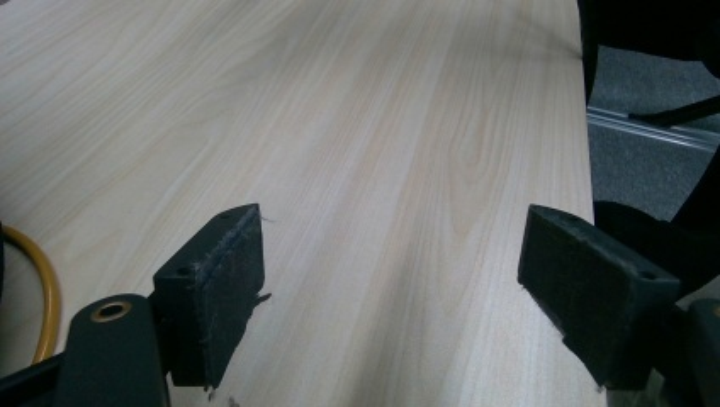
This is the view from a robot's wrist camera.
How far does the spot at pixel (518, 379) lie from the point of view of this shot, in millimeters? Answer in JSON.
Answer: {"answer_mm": 154}
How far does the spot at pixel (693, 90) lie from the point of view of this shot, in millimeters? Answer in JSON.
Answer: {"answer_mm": 1330}
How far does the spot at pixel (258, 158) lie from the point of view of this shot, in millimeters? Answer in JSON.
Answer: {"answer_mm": 224}
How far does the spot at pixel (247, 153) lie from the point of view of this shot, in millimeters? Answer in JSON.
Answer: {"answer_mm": 226}
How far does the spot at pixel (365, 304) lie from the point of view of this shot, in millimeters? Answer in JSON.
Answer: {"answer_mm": 172}
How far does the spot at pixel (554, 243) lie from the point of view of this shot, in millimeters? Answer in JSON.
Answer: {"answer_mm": 87}
